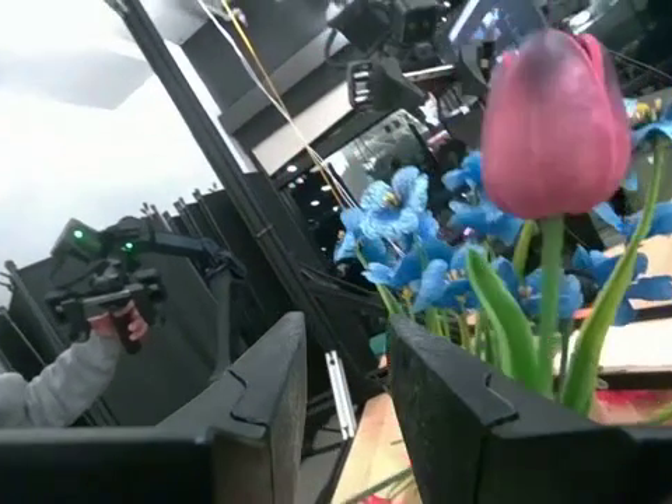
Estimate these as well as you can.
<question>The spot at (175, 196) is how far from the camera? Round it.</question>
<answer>10 ft, roughly.</answer>
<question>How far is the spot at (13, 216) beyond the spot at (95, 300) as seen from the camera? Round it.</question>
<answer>That's about 7 ft.</answer>
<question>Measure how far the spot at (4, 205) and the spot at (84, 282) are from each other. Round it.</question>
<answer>It comes to 9 ft.</answer>
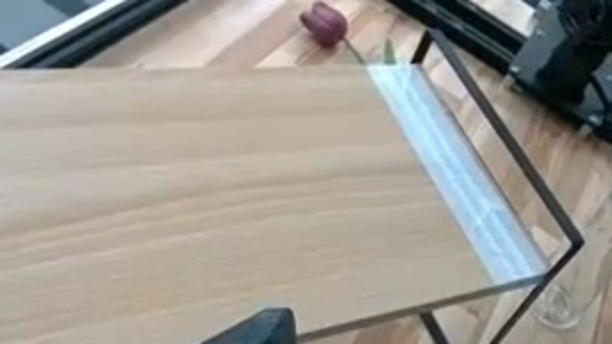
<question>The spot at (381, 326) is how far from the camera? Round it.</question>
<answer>2 ft, roughly.</answer>
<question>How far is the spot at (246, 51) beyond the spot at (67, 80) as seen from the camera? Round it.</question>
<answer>That's about 1 ft.</answer>
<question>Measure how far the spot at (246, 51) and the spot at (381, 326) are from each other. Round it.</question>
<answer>It comes to 1 ft.</answer>
